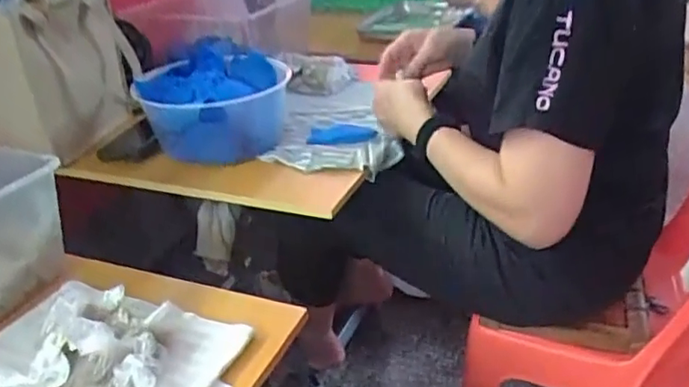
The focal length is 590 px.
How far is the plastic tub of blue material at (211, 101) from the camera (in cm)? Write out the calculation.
Opposite edges: (132, 94), (286, 94)
True size ≈ 23.5 cm
Size in the image = 286 − 132 = 154 px
Depth = focal length × true size / size in the image = 590 × 23.5 / 154 = 90.0 cm
